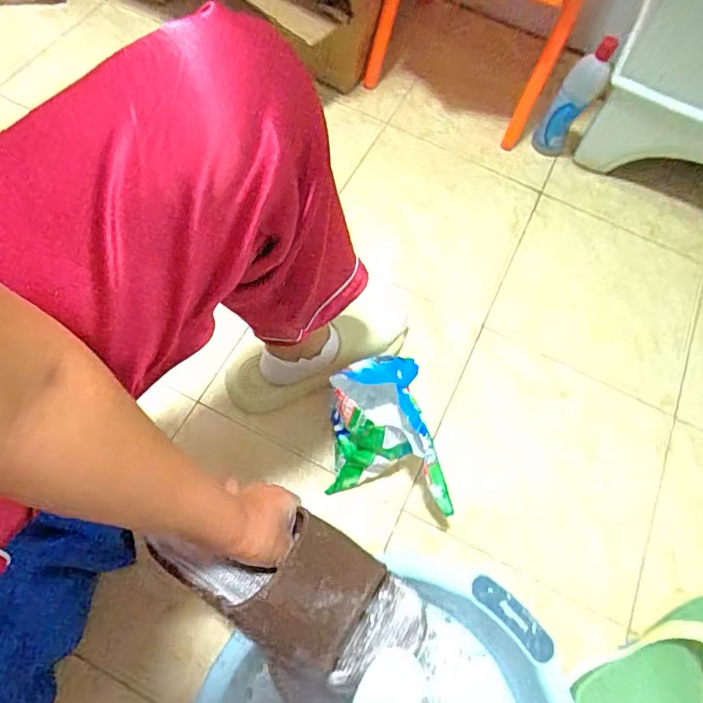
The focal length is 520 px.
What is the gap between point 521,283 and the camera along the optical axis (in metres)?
0.857

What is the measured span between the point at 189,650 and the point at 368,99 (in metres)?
0.971

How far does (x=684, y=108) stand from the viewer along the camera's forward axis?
77.2 centimetres

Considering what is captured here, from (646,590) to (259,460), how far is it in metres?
0.525

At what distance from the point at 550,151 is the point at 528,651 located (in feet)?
2.672

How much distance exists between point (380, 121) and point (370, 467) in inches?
26.91

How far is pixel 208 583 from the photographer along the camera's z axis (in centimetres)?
48.6

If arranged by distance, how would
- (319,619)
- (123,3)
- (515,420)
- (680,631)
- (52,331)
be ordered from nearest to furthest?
1. (52,331)
2. (319,619)
3. (680,631)
4. (515,420)
5. (123,3)

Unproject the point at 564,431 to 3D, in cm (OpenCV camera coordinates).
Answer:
(31.3, 11.7, 76.3)

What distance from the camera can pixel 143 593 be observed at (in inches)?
24.14

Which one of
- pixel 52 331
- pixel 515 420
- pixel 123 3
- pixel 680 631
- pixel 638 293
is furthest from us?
pixel 123 3

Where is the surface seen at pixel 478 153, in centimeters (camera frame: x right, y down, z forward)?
(23.8, -37.0, 96.9)

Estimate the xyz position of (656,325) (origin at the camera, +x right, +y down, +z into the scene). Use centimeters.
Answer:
(49.0, -4.2, 83.3)

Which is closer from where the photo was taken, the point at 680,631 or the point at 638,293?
the point at 680,631

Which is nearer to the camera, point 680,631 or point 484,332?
point 680,631

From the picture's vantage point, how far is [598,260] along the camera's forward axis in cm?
87.6

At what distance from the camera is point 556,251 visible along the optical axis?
2.908ft

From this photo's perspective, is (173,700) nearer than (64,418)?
No

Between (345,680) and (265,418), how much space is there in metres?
0.349

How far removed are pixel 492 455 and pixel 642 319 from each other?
349 millimetres

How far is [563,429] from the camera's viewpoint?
0.764m

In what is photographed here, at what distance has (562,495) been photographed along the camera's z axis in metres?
0.724

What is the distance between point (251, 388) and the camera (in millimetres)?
716
